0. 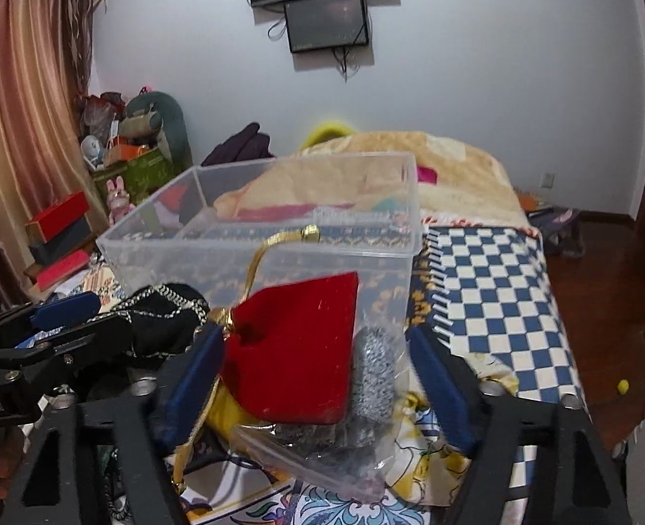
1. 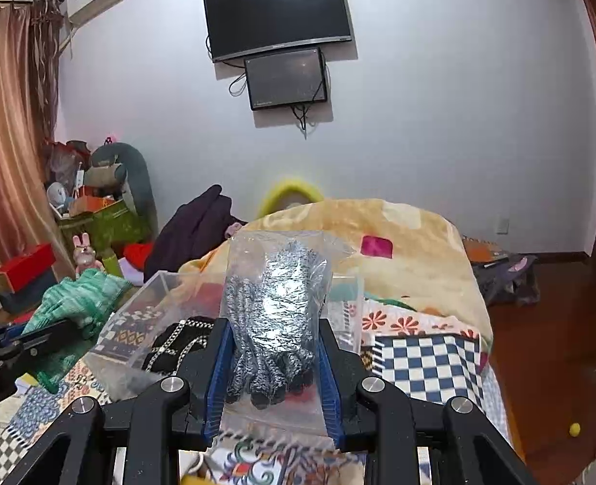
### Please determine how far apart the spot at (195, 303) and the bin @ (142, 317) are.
about 2.8 inches

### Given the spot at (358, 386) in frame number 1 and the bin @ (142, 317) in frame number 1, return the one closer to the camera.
the spot at (358, 386) in frame number 1

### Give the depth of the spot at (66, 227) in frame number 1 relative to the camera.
about 55.2 inches

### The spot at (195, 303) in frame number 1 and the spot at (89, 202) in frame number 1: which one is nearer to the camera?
the spot at (195, 303) in frame number 1

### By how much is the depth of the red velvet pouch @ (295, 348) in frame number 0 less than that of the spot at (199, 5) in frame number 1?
44.3 inches

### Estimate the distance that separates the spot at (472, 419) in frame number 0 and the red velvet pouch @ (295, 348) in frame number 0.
about 3.1 inches

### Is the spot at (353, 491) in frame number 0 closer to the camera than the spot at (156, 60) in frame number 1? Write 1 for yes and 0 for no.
1

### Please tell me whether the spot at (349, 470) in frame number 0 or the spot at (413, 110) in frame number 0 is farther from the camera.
the spot at (413, 110) in frame number 0

